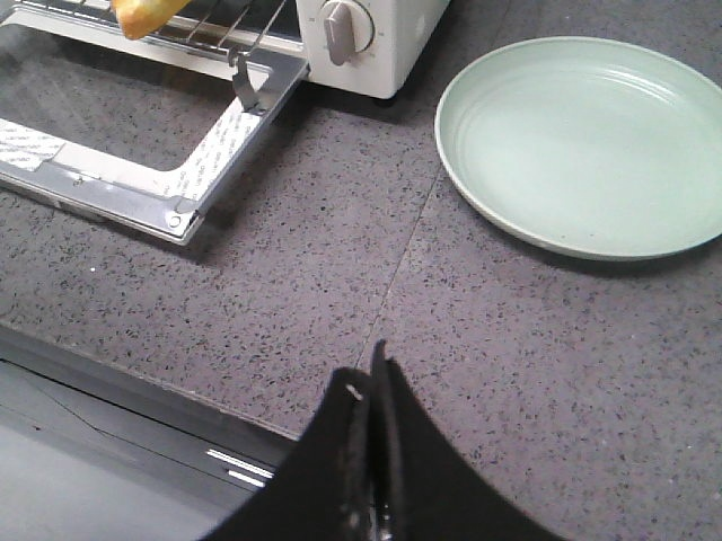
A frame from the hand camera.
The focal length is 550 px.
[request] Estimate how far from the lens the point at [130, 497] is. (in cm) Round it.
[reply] Approx. 104 cm
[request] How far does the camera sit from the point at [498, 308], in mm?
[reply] Approx. 316 mm
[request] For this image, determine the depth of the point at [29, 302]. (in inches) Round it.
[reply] Approx. 13 in
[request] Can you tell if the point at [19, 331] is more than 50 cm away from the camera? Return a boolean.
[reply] False
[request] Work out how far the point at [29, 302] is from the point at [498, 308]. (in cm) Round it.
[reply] Approx. 27 cm
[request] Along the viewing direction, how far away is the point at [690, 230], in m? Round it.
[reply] Approx. 0.32 m
